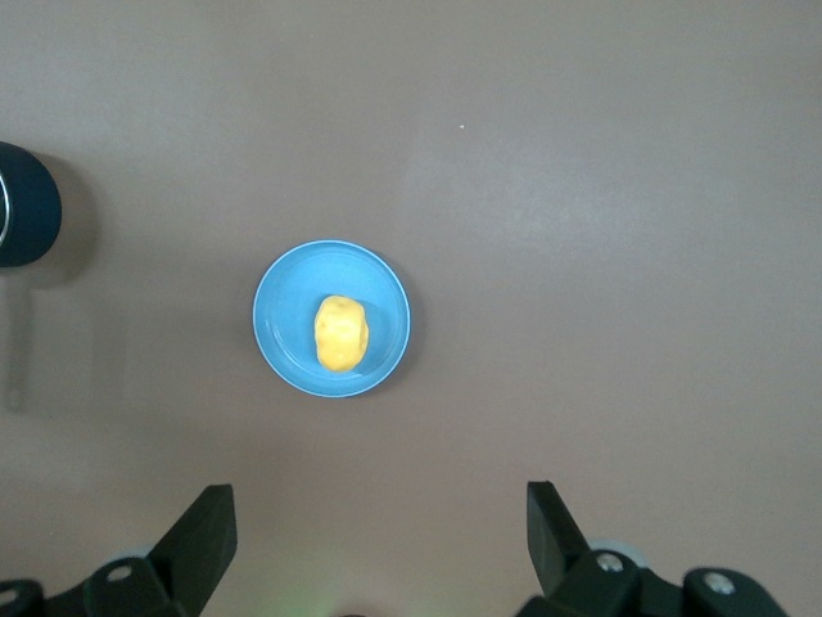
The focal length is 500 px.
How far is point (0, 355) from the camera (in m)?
0.687
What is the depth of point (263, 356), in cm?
63.4
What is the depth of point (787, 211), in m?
0.581
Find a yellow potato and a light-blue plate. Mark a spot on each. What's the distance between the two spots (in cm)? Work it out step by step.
Yellow potato: pixel (341, 327), depth ≈ 58.5 cm
Light-blue plate: pixel (315, 270), depth ≈ 62.7 cm
Offset in the image plane ≈ 8.0 cm
Depth offset = 62.7 − 58.5 = 4.2 cm
Straight-line distance = √(offset in the image plane² + depth offset²) = √(8.0² + 4.2²) = 9.0 cm
